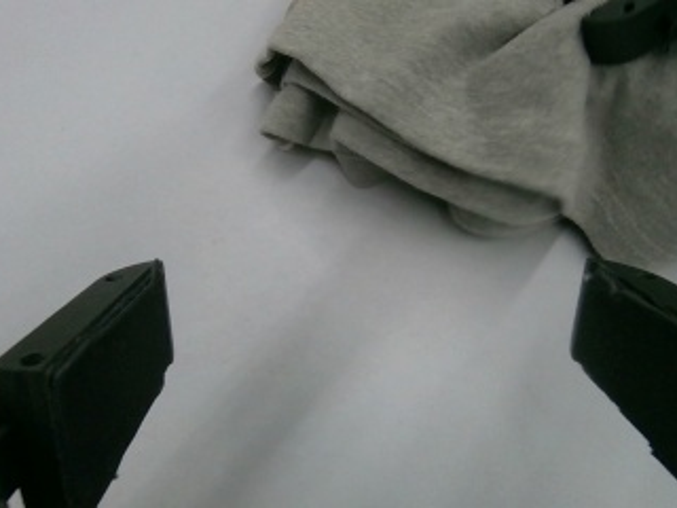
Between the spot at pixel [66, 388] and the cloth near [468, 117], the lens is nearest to the spot at pixel [66, 388].
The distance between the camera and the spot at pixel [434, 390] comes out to 0.161 metres.
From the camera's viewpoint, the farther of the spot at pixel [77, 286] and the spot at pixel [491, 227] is the spot at pixel [491, 227].
